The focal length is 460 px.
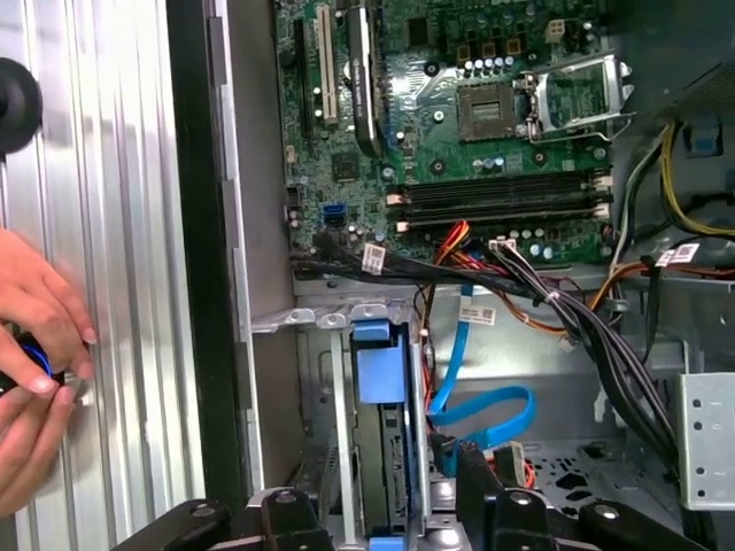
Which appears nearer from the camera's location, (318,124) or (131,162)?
(318,124)

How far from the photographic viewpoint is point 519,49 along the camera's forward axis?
0.332 m

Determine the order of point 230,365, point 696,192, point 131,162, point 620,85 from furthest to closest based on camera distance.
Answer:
point 131,162 → point 696,192 → point 620,85 → point 230,365

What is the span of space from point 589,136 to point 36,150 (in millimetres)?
468

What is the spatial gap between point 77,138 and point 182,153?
0.272m

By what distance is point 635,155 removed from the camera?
1.109 feet

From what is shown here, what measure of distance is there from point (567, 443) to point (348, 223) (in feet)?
0.808

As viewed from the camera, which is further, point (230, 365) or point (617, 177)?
point (617, 177)

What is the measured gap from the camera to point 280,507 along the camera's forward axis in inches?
4.10

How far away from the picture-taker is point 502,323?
36.3 cm

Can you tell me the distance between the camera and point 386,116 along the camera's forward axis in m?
0.328

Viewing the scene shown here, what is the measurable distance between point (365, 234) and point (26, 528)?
42.2cm

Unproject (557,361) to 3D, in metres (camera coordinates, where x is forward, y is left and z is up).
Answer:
(0.359, -0.152, -0.064)

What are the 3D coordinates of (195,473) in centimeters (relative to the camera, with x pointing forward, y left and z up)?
(40.0, 15.0, -17.1)

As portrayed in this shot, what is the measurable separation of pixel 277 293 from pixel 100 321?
0.192 metres

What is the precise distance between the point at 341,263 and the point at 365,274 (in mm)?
19

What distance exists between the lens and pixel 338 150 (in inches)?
14.09

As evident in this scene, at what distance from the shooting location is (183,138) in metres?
0.208

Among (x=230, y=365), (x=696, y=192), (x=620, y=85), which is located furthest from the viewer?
(x=696, y=192)

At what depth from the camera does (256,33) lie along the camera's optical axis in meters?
0.323

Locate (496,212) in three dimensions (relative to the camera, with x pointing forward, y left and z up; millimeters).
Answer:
(335, -97, 49)

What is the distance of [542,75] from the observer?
32.9 centimetres

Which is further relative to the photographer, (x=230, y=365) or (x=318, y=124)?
(x=318, y=124)
